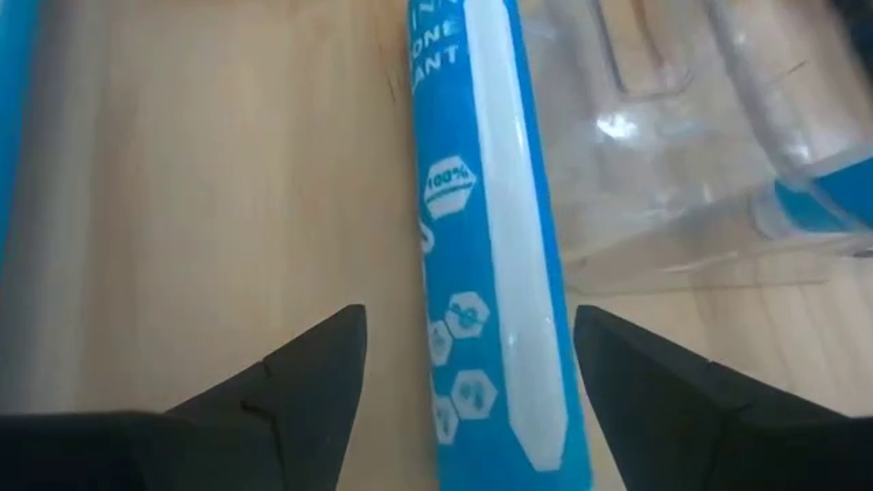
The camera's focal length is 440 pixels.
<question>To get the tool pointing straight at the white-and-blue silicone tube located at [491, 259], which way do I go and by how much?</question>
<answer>Correction is 0.7 cm to the right and 0.6 cm up.</answer>
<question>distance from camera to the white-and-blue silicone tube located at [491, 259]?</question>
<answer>Approximately 13.1 cm.</answer>
